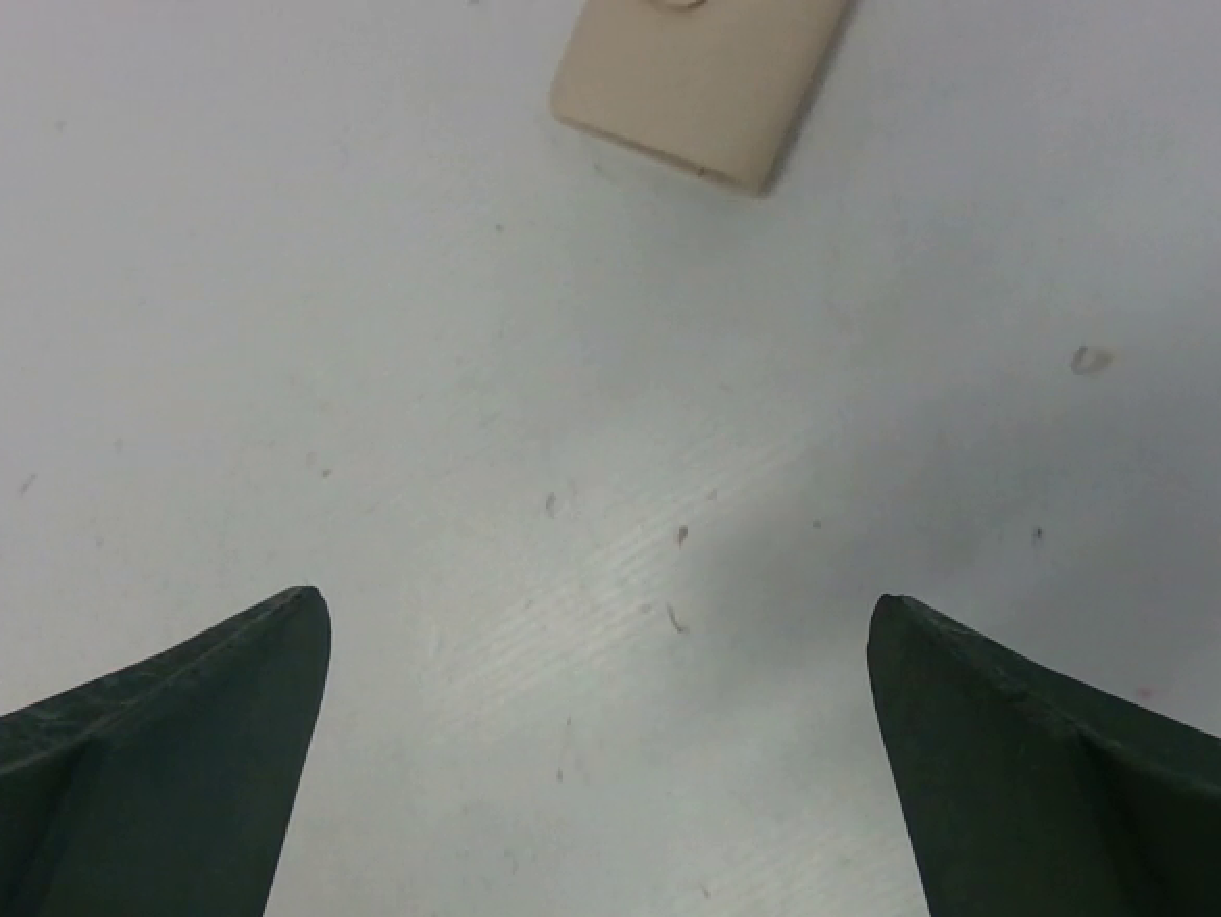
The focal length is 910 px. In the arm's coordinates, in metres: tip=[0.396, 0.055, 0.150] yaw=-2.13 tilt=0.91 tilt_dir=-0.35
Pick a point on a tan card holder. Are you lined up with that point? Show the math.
Tan card holder: pixel (684, 78)
Spot straight below the gripper: (722, 562)
Gap right in the picture ≈ -0.009 m
Gap up in the picture ≈ 0.150 m
Picture right, in the arm's axes = (cos(yaw), sin(yaw)) = (cos(-2.13), sin(-2.13)) = (-0.531, -0.848)
Picture up, in the arm's axes = (-sin(yaw), cos(yaw)) = (0.848, -0.531)
Move = gap right × picture right + gap up × picture up = -0.009 × (-0.531, -0.848) + 0.150 × (0.848, -0.531) = (0.132, -0.072) m
Goal = tip + move = (0.396, 0.055) + (0.132, -0.072) = (0.528, -0.017) m
Length of the move = √(0.132² + (-0.072)²) = 0.150 m
Lined up (within 0.02 m)? 0.150 ≥ 0.02, so no
